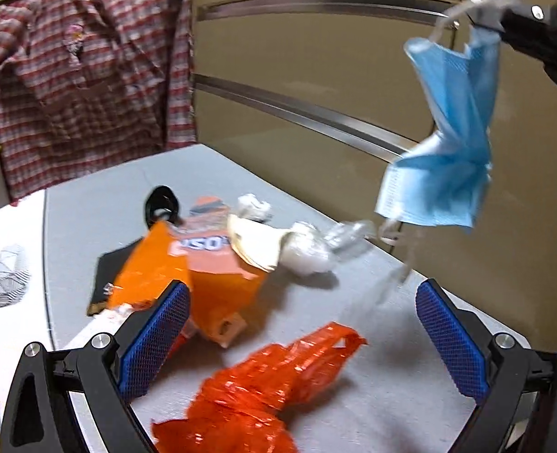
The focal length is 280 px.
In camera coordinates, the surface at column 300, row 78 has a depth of 37.5 cm.
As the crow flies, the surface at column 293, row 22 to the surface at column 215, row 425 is 46.6 cm.
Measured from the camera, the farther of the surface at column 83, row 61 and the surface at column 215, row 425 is the surface at column 83, row 61.
